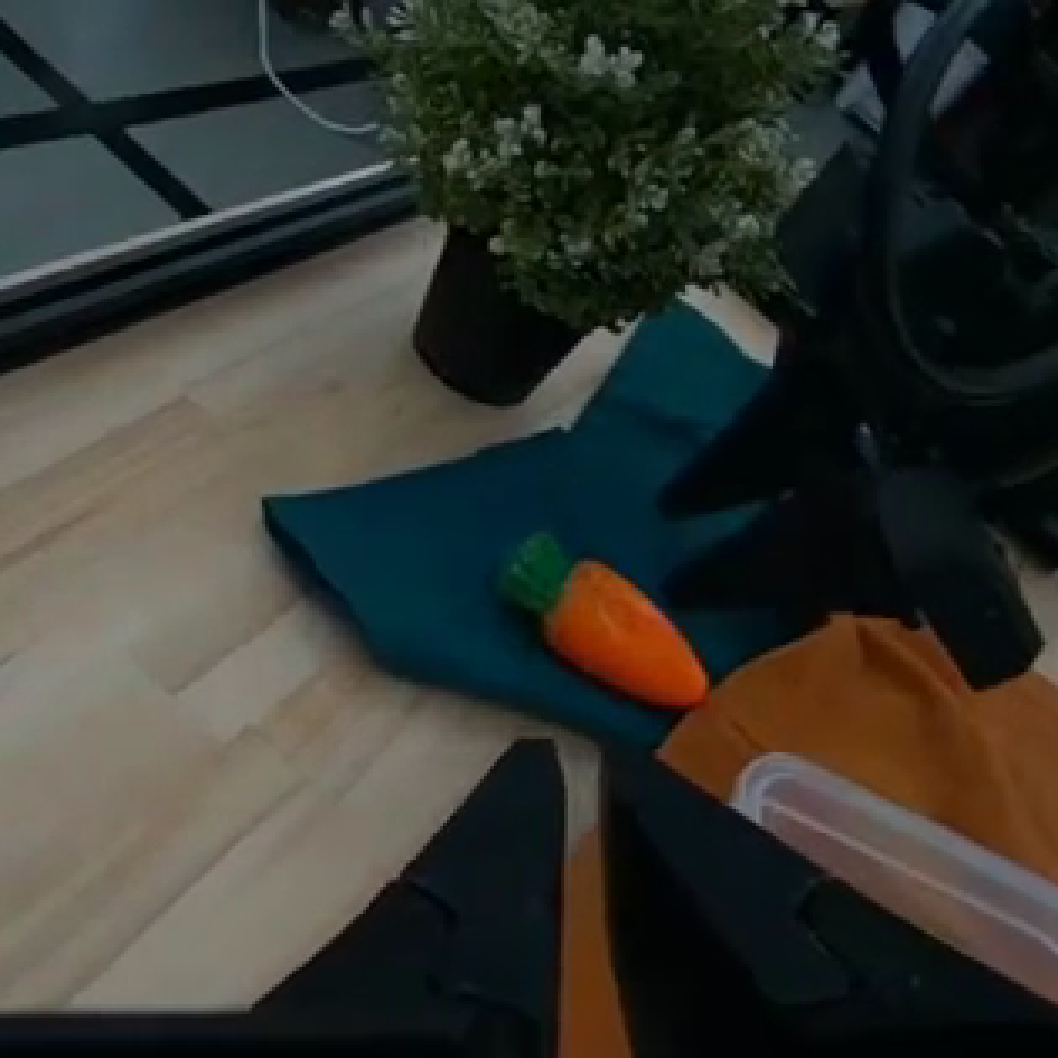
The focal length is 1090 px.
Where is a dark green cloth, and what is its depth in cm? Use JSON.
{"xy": [398, 542], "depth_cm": 41.6}
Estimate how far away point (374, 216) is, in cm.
55.5
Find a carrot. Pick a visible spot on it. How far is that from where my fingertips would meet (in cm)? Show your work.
Where the fingertips would meet: at (585, 805), depth ≈ 11.0 cm
Carrot: at (616, 636), depth ≈ 40.4 cm
Forward = object depth - fingertip depth = 40.4 - 11.0 = 29.4 cm
Right of the fingertips ≈ 3.9 cm
Down from the fingertips ≈ -1.1 cm
Distance = √(forward² + right² + down²) = √(29.4² + 3.9² + (-1.1)²) = 29.7 cm
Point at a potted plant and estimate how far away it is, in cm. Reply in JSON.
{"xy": [586, 136], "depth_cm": 38.2}
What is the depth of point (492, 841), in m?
0.081
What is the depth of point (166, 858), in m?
0.310
